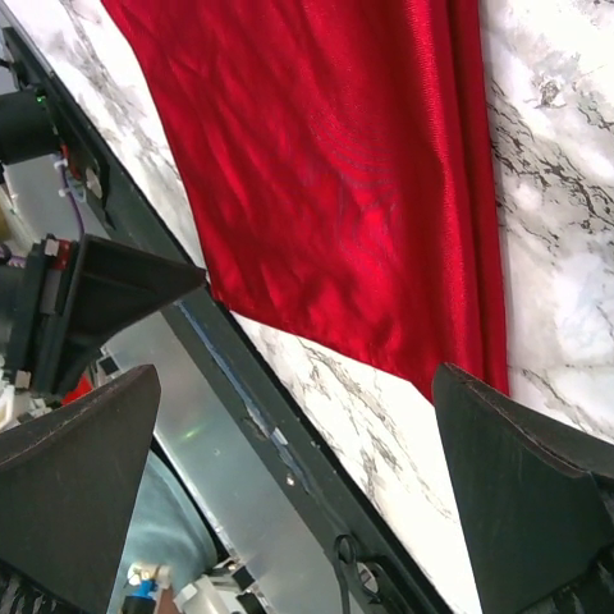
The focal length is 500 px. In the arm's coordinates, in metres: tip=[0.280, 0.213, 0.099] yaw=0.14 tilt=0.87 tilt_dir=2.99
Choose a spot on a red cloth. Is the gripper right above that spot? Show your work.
Red cloth: at (326, 120)
Where the gripper would land: (443, 283)
Offset right in the image ≈ -0.073 m
Offset up in the image ≈ 0.042 m
Image right, in the arm's axes = (cos(yaw), sin(yaw)) = (cos(0.14), sin(0.14)) = (0.990, 0.140)
Image up, in the arm's axes = (-sin(yaw), cos(yaw)) = (-0.140, 0.990)
Move = offset right × image right + offset up × image up = -0.073 × (0.990, 0.140) + 0.042 × (-0.140, 0.990) = (-0.078, 0.031) m
Goal = tip + move = (0.280, 0.213) + (-0.078, 0.031) = (0.202, 0.244) m
Length of the move = √((-0.078)² + 0.031²) = 0.084 m
Lined up (within 0.02 m)? 0.084 ≥ 0.02, so no
